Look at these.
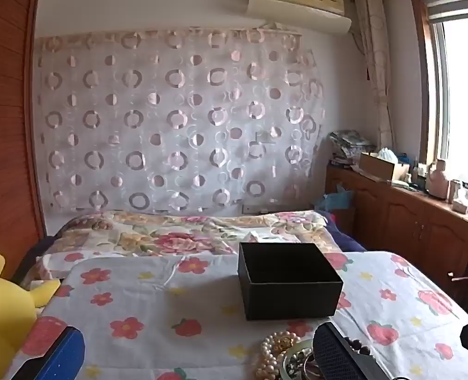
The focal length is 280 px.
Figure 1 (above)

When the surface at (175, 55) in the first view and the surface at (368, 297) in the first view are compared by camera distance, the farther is the surface at (175, 55) in the first view.
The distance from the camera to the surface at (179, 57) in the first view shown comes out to 1.98 metres.
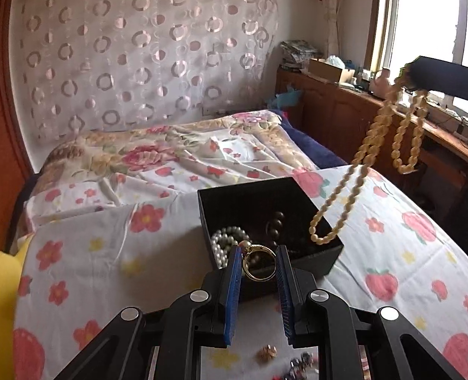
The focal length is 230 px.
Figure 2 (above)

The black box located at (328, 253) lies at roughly 0.20 metres from the camera.
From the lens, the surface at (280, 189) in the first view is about 2.34 metres away.
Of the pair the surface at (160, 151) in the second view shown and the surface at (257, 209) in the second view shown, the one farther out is the surface at (160, 151) in the second view shown.
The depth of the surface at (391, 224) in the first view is 1.64 metres.
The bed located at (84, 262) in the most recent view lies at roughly 0.24 metres from the camera.
